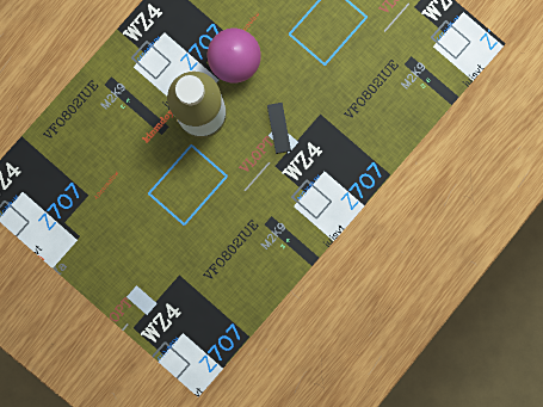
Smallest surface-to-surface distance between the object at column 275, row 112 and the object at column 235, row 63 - 4.0 centimetres
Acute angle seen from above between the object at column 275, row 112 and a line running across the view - 80°
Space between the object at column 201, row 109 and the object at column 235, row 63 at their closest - 1.5 centimetres
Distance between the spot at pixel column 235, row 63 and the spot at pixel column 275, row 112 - 8.5 centimetres
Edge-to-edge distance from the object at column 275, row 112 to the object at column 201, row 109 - 5.2 centimetres
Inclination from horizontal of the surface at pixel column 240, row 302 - 0°
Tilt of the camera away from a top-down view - 4°
